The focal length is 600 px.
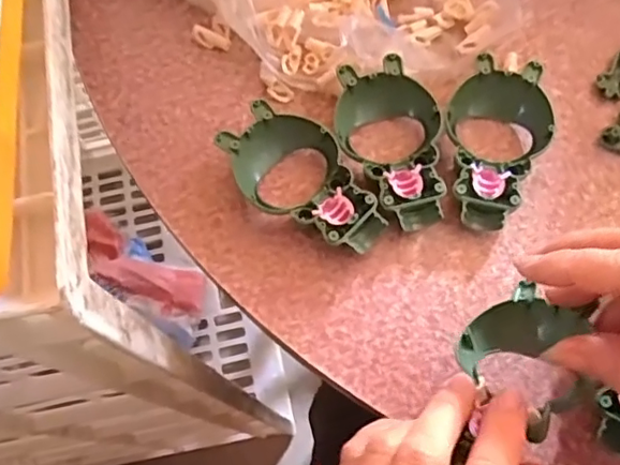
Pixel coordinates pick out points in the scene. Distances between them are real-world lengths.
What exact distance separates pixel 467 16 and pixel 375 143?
108mm

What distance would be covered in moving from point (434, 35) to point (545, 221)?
14.0 cm

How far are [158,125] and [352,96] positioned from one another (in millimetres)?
122

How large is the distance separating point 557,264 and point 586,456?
12.2 centimetres

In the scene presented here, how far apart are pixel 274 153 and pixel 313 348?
0.374 feet

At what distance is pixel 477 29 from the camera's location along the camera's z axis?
38.6 cm

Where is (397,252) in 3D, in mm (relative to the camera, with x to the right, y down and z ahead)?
(49, 11, 338)

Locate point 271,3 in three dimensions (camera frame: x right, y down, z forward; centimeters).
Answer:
(-2.4, -14.5, 38.2)

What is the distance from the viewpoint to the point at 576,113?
1.217 feet

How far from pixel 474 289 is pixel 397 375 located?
0.209 feet

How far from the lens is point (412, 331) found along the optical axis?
320 millimetres

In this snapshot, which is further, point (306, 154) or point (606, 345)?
point (306, 154)

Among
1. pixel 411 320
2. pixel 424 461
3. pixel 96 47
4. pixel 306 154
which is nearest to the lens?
pixel 424 461

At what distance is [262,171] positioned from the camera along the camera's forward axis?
1.136ft

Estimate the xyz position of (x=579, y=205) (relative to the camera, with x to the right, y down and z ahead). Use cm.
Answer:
(15.4, -1.6, 34.5)

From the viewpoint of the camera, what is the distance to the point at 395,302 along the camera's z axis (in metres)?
0.33

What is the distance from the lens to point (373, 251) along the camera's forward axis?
33.9 centimetres

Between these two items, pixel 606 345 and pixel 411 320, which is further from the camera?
pixel 411 320

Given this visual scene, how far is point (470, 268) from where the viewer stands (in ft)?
1.09

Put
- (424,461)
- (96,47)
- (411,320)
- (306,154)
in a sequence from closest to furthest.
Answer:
(424,461), (411,320), (306,154), (96,47)

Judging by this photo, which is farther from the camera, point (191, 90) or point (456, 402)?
point (191, 90)

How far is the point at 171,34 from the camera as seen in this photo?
0.40 metres

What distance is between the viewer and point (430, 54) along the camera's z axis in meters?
0.38
